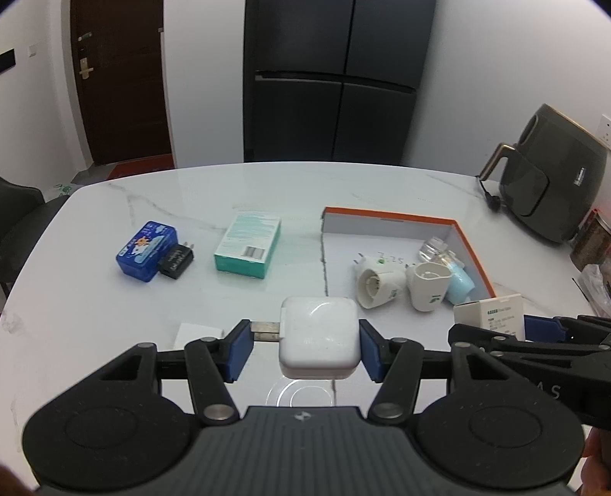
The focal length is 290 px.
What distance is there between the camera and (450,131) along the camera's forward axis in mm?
1139

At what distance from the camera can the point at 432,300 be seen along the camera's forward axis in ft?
1.102

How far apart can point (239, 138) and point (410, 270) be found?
1153mm

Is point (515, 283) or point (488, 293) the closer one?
point (488, 293)

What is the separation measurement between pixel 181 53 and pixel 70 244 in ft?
3.215

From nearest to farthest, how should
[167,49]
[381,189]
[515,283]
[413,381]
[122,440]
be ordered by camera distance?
[122,440] < [413,381] < [515,283] < [381,189] < [167,49]

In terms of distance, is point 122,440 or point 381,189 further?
point 381,189

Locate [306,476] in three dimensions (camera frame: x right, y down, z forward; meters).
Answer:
(0.000, 0.040, 0.039)

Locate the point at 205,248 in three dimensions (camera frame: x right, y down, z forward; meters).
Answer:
(-0.150, 0.000, 0.412)

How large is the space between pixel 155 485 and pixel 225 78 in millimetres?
1327

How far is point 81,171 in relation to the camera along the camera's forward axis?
181.1cm

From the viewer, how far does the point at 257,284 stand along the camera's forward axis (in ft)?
1.226

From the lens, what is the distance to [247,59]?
1040mm

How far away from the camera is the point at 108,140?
184.2 centimetres

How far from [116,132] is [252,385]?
7.873 feet

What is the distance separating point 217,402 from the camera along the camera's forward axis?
6.3 centimetres

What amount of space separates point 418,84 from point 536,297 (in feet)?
4.100

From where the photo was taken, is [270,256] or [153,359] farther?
[270,256]

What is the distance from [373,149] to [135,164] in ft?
6.010

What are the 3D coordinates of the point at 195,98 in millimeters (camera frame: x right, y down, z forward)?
(-484, -669, 1086)

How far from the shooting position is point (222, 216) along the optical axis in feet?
1.548

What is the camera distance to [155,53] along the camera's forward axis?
4.861 ft

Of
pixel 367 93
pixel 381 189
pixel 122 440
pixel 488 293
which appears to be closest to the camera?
pixel 122 440
